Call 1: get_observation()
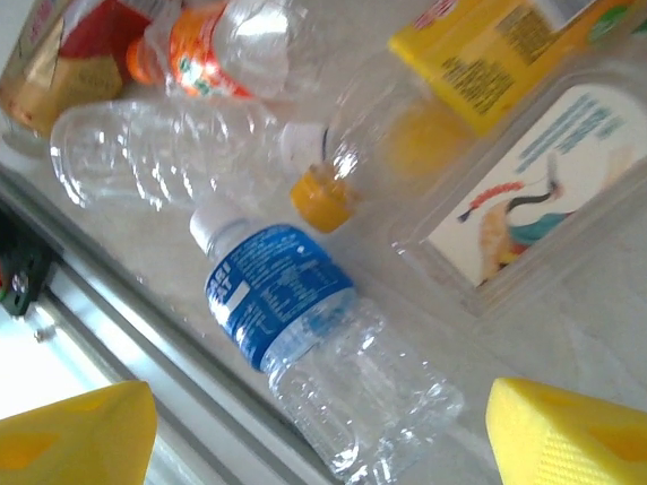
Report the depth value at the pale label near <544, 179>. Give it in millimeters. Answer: 150
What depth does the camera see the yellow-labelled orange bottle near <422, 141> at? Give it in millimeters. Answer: 207
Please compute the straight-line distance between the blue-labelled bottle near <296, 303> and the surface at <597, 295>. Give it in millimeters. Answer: 128
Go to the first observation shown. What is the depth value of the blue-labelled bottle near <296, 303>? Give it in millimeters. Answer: 191
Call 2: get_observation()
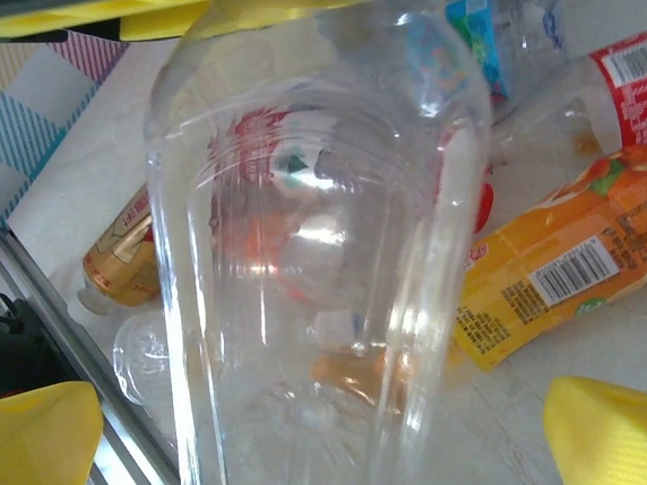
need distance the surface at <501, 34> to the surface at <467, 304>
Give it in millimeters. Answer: 160
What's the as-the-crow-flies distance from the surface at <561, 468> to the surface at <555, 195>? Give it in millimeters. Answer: 159
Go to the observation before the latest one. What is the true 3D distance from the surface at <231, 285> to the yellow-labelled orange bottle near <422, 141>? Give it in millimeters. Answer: 110
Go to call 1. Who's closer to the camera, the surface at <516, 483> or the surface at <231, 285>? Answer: surface at <516, 483>
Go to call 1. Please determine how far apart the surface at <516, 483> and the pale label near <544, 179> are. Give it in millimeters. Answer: 101
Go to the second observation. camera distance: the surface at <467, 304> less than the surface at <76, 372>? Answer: yes
